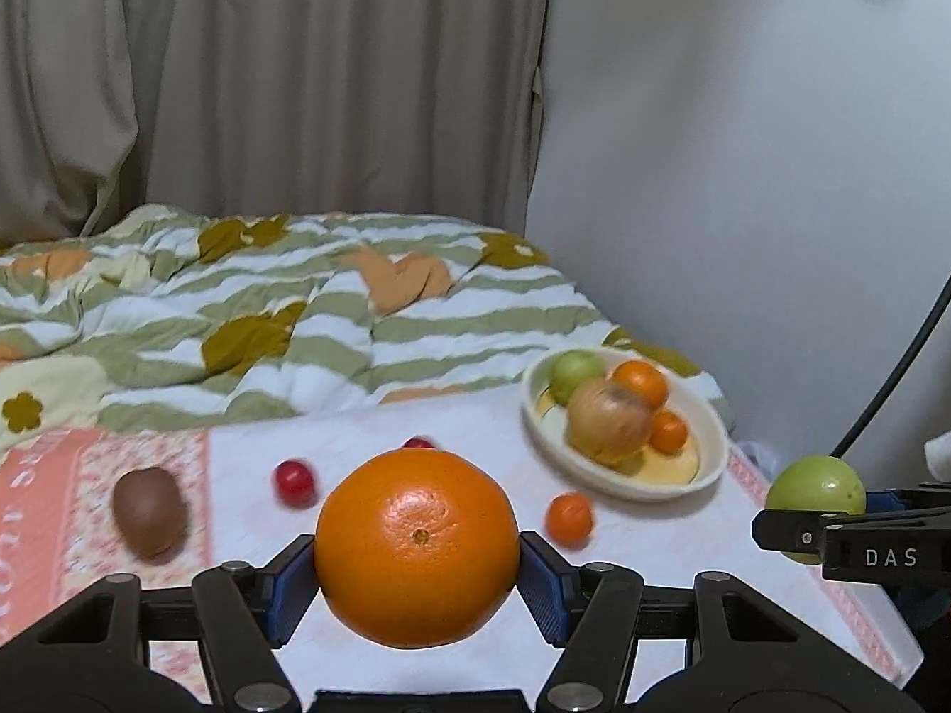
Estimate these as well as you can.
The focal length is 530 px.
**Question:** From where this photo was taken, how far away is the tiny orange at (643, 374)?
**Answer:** around 46.7 centimetres

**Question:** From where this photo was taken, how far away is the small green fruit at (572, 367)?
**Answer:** around 45.9 centimetres

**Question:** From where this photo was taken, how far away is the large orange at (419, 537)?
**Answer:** around 12.3 centimetres

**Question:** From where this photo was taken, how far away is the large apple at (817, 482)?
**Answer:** around 18.9 centimetres

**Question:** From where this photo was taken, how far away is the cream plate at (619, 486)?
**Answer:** around 37.6 centimetres

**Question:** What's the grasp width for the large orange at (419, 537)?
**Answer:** around 5.2 centimetres

